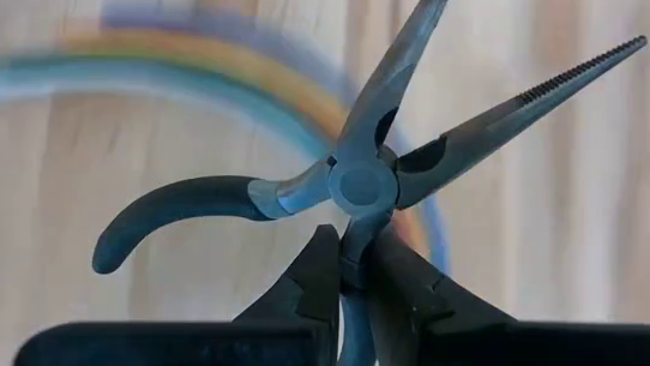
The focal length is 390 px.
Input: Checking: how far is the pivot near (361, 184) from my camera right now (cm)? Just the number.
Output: 8.4
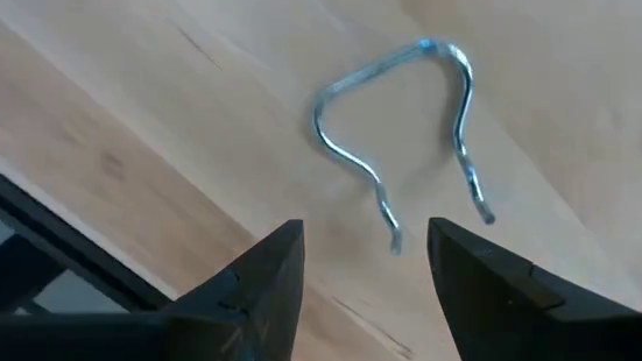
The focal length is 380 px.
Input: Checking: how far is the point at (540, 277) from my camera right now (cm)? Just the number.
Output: 6.7
